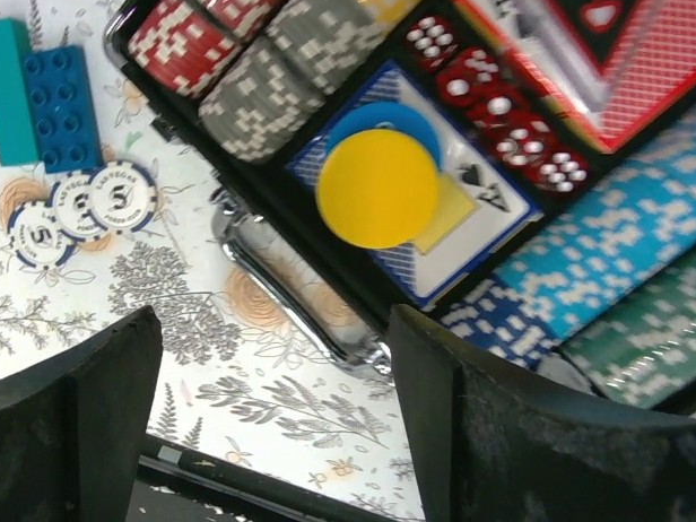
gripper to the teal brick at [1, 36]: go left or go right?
left
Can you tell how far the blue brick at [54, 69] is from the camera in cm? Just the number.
25.2
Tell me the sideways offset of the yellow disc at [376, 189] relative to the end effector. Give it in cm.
right by 4.2
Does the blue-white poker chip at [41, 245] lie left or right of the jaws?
left
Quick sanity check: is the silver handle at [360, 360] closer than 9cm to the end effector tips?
No.
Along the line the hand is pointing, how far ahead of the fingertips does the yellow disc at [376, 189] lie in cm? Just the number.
7.1
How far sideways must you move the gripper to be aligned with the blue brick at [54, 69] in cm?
left by 11.5
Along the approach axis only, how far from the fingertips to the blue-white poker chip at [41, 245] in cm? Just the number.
10.3
